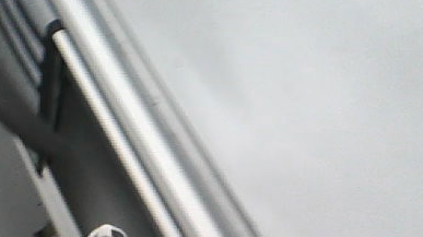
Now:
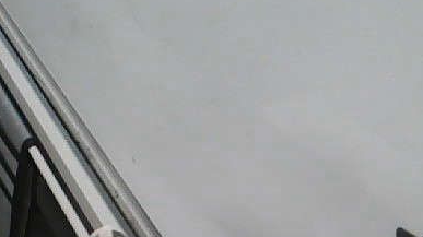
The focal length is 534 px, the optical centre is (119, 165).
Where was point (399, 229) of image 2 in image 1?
out of view
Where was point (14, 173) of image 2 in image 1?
[40, 59]
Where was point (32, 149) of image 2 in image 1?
[58, 33]
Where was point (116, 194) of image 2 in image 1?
[155, 101]
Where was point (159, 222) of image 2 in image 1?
[208, 136]
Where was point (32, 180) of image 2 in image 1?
[59, 67]
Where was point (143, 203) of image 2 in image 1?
[190, 112]
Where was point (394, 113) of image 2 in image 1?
out of view
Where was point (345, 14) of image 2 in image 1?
out of view
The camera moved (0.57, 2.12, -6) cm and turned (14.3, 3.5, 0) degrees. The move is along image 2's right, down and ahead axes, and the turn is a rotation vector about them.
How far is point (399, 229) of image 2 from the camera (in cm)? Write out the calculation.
Same point in image 1: out of view, so can't triangulate
Estimated depth ≈ 21.3 cm
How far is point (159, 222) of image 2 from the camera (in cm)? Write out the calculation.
Same point in image 1: (208, 136)
Lens distortion: small
Without the rotation = (208, 136) rotated by (-14.3, -3.5, 0) degrees = (176, 270)
Disparity in y = 270 − 222 = 48 px
Pixels from centre = 270 − 165 = 105 px
Depth = (focal length × move down − pixels from centre × move ahead) / disparity = (534 × 2.12 − 105 × (-6)) / 48 = (1132.08 − (-630)) / 48 = 1762.08 / 48 = 36.7 cm
